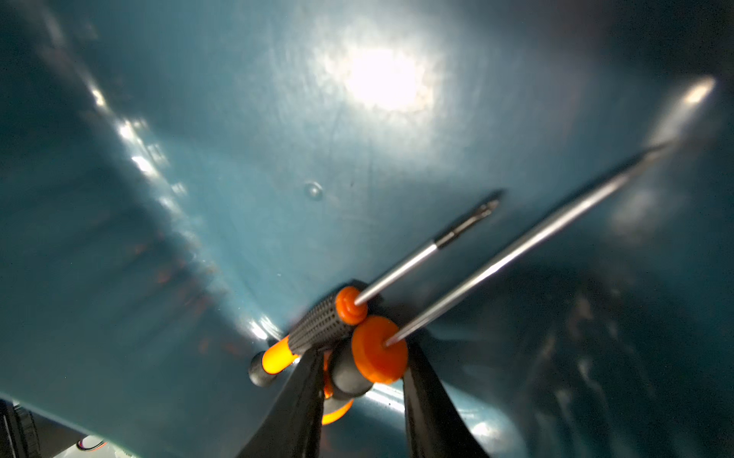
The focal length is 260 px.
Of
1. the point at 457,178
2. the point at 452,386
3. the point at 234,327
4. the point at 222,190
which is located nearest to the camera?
the point at 457,178

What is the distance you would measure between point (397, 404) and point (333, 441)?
38 mm

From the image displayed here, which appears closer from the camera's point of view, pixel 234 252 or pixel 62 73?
pixel 62 73

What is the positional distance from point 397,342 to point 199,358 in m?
0.09

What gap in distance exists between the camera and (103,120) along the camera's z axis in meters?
0.07

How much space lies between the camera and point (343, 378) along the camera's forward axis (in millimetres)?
93

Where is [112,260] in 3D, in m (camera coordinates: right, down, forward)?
(-0.088, 0.013, 0.091)

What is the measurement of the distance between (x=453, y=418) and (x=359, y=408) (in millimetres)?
82

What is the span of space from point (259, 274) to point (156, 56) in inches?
2.88

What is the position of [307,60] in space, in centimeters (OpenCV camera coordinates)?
(-1.1, -3.0, 5.1)

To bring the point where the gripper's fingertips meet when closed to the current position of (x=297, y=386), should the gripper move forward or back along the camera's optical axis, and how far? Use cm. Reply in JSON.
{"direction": "back", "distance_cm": 1.9}

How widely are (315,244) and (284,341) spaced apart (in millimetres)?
63

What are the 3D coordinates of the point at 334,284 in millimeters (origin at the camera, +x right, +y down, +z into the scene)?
(-10, 21, 93)

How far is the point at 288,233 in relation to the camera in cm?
8.3

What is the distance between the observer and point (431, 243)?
6.8cm

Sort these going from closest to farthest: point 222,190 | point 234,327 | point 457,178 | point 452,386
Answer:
1. point 457,178
2. point 222,190
3. point 452,386
4. point 234,327

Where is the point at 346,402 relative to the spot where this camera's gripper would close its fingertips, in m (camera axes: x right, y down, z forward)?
(-0.006, 0.015, 0.004)

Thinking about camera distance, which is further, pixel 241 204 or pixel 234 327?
pixel 234 327

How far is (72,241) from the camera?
0.08 m

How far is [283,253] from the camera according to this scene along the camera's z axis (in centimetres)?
9.1

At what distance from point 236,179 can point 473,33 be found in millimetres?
67

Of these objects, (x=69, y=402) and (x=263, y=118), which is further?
(x=69, y=402)

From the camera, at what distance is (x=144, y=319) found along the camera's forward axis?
0.334ft

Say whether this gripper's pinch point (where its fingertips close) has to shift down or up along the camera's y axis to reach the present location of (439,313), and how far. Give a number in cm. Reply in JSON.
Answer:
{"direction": "up", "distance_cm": 2.4}

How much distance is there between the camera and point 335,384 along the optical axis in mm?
96

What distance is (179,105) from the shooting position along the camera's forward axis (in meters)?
0.07

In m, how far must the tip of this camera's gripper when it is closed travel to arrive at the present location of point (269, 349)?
0.06
